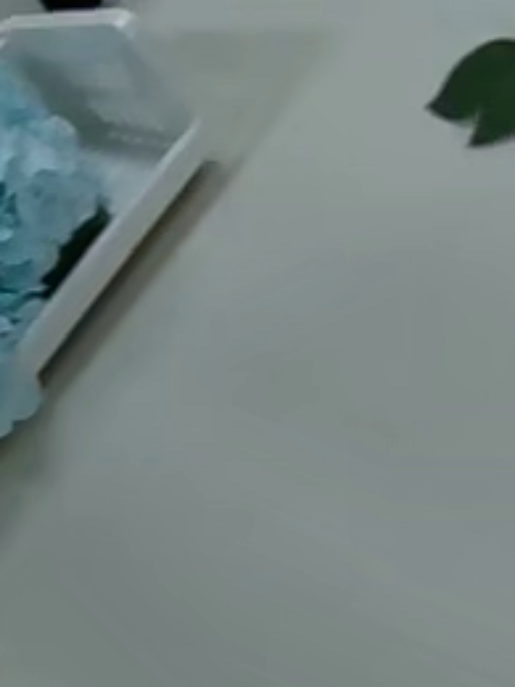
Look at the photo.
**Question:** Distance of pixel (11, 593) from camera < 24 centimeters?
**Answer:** no

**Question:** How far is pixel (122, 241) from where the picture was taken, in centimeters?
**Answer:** I'd estimate 71.7 centimeters.

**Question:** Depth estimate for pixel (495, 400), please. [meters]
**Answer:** About 0.462 meters from the camera.

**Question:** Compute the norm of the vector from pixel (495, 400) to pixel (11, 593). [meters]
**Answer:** Roughly 0.310 meters in a straight line.

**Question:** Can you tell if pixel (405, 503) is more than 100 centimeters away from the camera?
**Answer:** no

